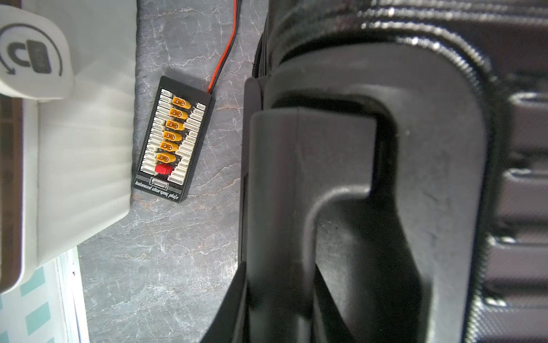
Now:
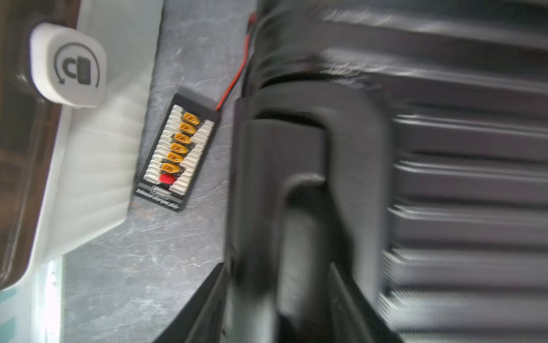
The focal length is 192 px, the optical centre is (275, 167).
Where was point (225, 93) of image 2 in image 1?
[216, 71]
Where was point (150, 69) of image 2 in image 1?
[133, 52]
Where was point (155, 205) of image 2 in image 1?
[156, 196]
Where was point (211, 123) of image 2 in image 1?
[203, 107]
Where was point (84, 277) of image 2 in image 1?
[100, 267]
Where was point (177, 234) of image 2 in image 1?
[182, 224]
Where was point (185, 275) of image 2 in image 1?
[193, 263]
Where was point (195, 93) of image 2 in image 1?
[184, 74]
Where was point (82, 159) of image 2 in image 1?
[62, 156]
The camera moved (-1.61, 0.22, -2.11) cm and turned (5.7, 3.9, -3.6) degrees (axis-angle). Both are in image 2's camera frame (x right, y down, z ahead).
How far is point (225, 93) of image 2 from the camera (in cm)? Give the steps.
Match in image 1: (216, 71)
Lens distortion: small, but non-square pixels can throw off triangulation
Estimated depth: about 28.4 cm
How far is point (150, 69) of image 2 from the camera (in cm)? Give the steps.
Match in image 1: (133, 52)
Lens distortion: small, but non-square pixels can throw off triangulation
Estimated depth: about 24.9 cm
